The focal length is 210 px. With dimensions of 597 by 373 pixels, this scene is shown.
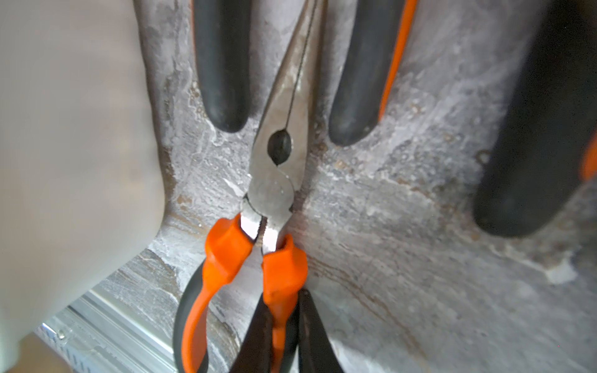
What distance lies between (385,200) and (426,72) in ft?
0.127

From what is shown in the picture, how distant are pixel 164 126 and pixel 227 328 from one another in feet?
0.361

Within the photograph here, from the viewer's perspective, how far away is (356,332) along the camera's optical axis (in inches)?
3.61

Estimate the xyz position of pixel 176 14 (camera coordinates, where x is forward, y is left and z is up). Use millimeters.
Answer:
(84, 44, 64)

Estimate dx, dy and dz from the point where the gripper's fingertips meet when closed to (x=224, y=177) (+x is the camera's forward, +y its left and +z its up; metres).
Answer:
(0.001, 0.030, 0.054)

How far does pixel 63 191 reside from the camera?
68 millimetres

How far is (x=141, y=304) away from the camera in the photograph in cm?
15.0

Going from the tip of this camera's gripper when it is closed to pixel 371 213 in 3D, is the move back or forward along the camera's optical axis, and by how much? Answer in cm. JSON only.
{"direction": "back", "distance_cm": 1.9}

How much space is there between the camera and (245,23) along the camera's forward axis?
65 millimetres

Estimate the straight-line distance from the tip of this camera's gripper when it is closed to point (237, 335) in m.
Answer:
0.050

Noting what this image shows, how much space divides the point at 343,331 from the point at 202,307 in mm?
63

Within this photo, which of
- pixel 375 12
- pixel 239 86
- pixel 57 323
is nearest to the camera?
pixel 375 12

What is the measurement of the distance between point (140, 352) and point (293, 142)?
0.212 metres

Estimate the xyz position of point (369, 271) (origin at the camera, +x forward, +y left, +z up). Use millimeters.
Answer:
(83, -33, -32)

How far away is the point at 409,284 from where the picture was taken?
78 mm

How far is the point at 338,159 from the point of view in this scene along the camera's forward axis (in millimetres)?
76

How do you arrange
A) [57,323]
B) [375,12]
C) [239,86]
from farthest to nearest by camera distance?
[57,323] → [239,86] → [375,12]

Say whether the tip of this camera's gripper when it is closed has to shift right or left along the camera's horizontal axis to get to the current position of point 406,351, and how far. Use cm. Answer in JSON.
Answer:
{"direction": "right", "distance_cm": 4.8}

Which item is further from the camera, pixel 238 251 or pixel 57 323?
pixel 57 323

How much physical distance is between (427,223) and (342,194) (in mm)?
29

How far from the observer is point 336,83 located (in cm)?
7.0

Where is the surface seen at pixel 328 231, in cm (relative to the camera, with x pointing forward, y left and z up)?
(8.4, -1.7, -1.8)

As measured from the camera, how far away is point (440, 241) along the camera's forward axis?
7.1 centimetres

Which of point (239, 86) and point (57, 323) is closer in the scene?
point (239, 86)

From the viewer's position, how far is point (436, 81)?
2.38 inches

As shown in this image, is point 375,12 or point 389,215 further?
point 389,215

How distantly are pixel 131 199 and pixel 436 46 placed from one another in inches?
4.70
